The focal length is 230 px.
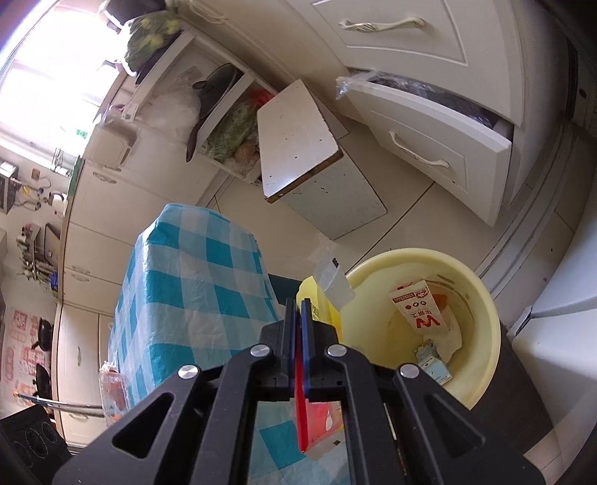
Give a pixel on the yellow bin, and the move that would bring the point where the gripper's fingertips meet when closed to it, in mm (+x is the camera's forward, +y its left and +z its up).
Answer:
(481, 299), offset (35, -174, -10)

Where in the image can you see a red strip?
(300,410)

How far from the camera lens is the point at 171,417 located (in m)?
0.043

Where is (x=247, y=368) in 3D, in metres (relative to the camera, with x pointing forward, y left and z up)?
(0.068, 0.017, -0.039)

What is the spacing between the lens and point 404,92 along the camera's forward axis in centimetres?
23.7

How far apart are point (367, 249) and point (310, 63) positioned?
18.72 inches

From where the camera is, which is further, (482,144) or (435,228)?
(435,228)

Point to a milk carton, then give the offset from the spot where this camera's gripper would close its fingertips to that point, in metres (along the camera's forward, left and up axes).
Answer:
[422,310], offset (0.210, -0.207, -0.065)

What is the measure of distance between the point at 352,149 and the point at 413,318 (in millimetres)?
527

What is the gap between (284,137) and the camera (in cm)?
44.5

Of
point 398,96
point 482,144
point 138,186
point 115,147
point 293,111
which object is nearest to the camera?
point 482,144

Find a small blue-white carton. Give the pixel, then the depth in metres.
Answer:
[433,362], 0.268 metres

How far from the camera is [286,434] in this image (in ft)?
0.703

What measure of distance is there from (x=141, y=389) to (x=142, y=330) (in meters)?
0.087

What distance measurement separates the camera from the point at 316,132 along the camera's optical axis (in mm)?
384

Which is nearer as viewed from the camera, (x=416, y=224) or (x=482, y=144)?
(x=482, y=144)

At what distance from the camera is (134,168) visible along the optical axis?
0.796 metres

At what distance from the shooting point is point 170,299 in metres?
0.258

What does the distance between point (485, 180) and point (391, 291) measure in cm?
21.6

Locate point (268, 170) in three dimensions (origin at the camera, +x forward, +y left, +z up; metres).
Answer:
(0.439, 0.061, 0.160)

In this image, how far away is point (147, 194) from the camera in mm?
916
